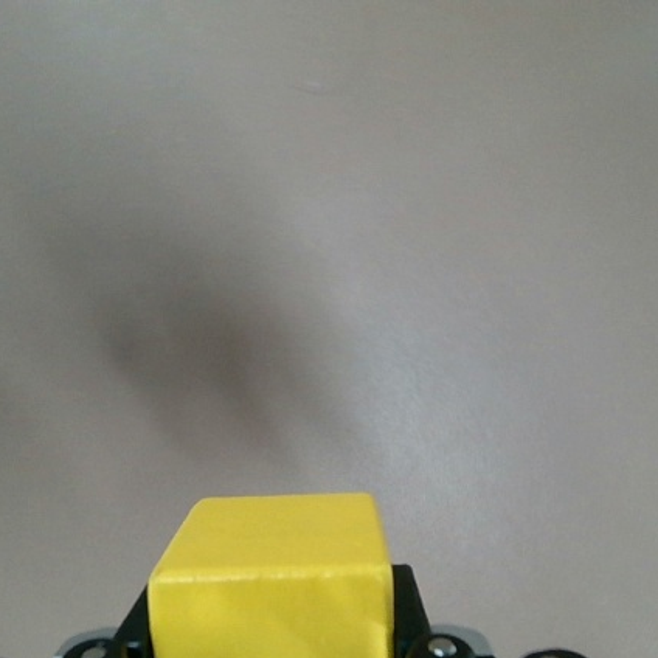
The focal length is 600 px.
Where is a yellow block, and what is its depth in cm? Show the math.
Pixel: (269, 590)
Edge pixels: (151, 619), (391, 619)
Apparent size = 391 − 151 = 240 px
Real size ≈ 4.9 cm
Depth = focal length × real size / apparent size = 600 × 4.9 / 240 = 12.2 cm
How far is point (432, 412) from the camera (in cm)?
32.5
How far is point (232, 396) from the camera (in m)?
0.321
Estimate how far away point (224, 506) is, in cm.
15.9
